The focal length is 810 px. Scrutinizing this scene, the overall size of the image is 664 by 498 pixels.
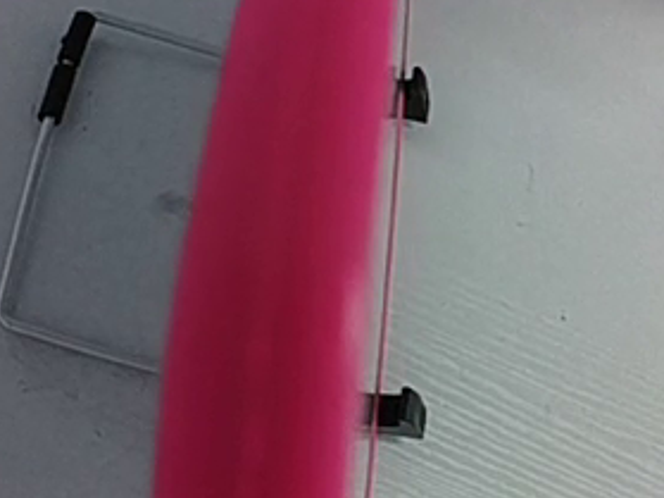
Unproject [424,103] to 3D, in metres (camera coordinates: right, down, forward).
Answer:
(0.046, -0.072, 0.398)

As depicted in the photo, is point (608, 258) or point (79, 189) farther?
point (608, 258)

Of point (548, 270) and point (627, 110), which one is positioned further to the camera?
point (627, 110)

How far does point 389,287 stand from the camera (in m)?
0.352

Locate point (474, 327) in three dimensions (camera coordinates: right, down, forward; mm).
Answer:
(64, 36, 361)

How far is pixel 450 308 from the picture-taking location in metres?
0.361

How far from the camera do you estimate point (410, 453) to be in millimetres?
324

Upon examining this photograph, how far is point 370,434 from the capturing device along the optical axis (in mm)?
320

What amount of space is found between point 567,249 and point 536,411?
91 mm

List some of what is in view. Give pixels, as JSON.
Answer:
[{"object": "wire stand", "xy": [24, 213]}]

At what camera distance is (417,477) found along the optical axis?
321mm

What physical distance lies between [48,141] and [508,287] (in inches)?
8.60

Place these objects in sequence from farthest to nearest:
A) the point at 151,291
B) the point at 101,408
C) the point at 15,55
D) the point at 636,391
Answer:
1. the point at 636,391
2. the point at 15,55
3. the point at 151,291
4. the point at 101,408

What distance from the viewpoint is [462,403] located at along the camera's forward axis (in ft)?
1.124

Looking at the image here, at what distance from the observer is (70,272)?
30.7 centimetres

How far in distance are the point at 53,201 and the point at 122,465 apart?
0.110 metres

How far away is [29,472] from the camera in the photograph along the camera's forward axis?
0.889 ft

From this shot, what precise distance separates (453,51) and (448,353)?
175mm
